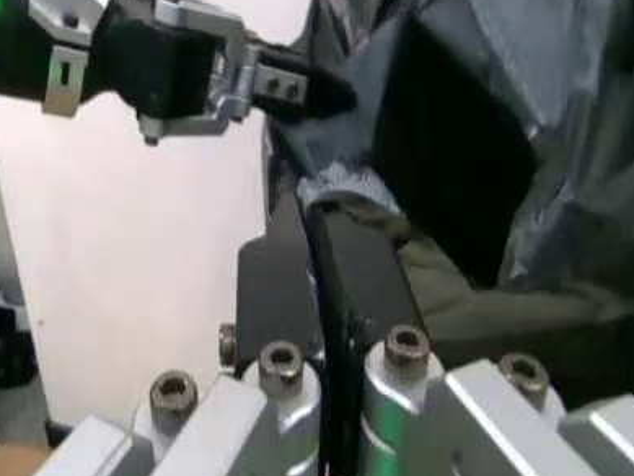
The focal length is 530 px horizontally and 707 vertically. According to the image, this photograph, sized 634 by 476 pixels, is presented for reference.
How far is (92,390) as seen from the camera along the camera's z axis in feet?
2.578

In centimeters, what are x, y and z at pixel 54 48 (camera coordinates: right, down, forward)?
(-8.8, -4.8, 16.5)

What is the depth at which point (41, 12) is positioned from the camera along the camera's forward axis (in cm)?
16.0

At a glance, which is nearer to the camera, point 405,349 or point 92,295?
point 405,349

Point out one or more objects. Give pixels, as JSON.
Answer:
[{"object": "garbage bag", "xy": [548, 66]}]

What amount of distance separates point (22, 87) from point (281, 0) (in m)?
0.360

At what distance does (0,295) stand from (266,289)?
1298mm

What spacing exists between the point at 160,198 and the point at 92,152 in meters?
0.119

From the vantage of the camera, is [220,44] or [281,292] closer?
[281,292]

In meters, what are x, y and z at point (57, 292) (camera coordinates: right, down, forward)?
(-0.398, 0.063, 0.766)

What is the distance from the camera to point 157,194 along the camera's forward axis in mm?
630

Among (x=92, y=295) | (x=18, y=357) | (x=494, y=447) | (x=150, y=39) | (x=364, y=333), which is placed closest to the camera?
(x=494, y=447)

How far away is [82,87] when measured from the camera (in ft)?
0.585

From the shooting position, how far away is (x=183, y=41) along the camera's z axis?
176 mm

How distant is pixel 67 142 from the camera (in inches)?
26.70

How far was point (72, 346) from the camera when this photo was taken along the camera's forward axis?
78.0cm

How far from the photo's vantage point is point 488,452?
2.81 inches

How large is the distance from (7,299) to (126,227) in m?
0.685
